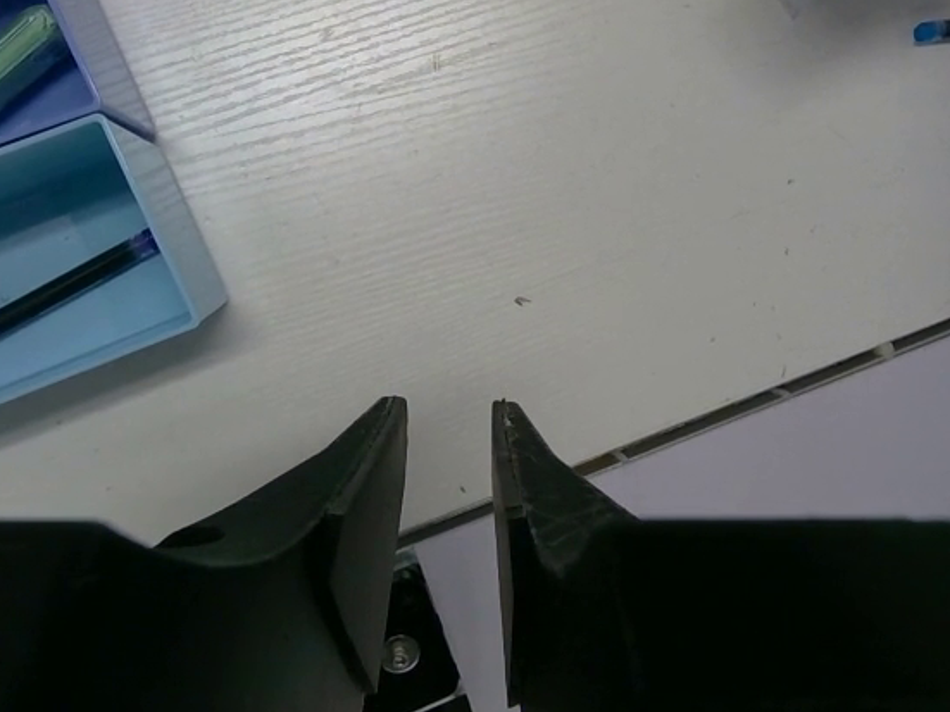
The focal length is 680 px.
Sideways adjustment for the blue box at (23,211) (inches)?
left: 7.0in
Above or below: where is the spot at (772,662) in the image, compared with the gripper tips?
below
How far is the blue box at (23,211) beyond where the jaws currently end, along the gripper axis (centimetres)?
12.9cm
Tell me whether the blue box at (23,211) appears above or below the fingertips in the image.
above
